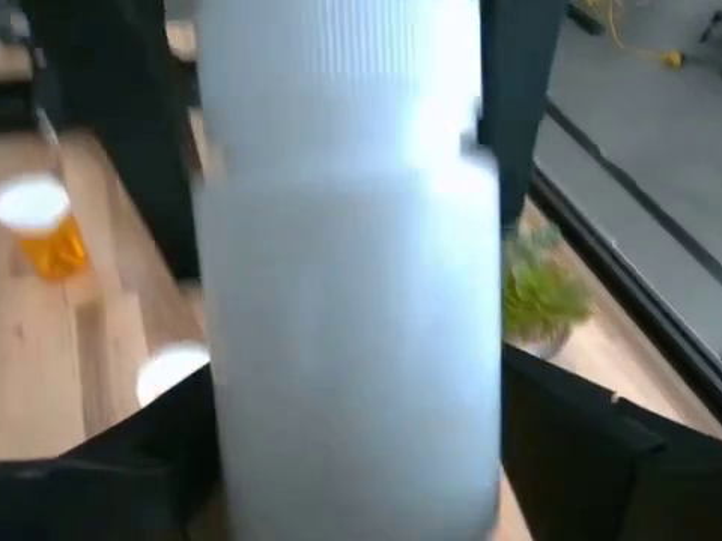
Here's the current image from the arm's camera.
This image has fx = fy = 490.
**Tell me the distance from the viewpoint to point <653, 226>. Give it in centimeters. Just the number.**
180

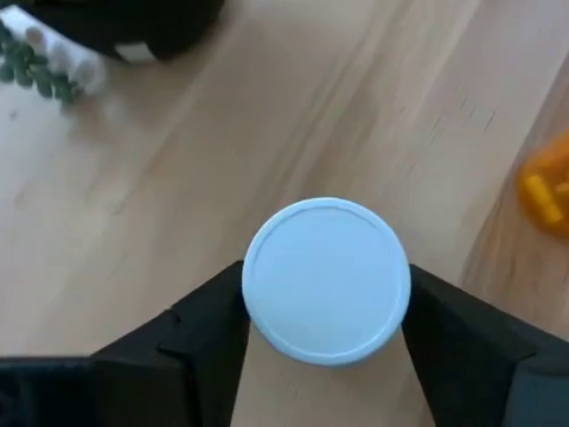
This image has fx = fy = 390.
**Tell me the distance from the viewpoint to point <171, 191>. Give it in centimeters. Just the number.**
16

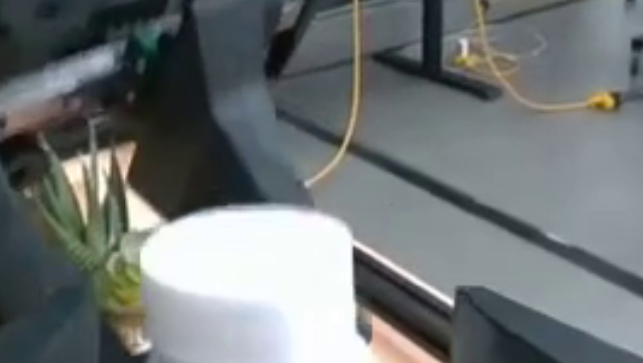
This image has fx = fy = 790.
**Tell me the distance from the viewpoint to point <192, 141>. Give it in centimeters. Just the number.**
17

